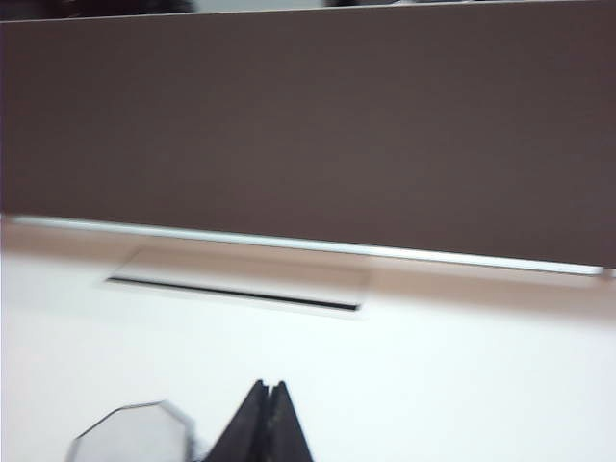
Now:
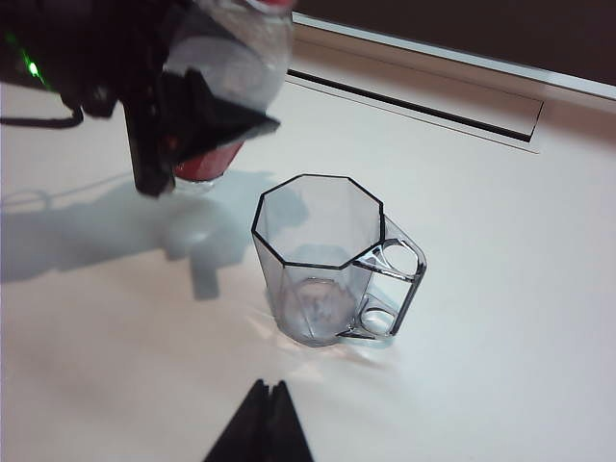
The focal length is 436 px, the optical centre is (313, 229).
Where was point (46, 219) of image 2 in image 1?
out of view
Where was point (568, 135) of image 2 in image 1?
[388, 298]
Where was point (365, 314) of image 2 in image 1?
out of view
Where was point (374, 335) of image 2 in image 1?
out of view
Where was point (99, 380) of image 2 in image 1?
out of view
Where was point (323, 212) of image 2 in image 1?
[143, 439]
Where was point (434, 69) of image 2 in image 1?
[278, 258]
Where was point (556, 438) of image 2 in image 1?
out of view
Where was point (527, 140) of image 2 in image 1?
[356, 309]
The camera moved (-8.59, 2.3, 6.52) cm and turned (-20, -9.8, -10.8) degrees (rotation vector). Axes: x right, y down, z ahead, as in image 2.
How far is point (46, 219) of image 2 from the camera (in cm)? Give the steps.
In image 1: out of view, so can't triangulate
Depth ≈ 39.4 cm
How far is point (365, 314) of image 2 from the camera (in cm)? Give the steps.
In image 1: out of view, so can't triangulate
Depth ≈ 31.6 cm
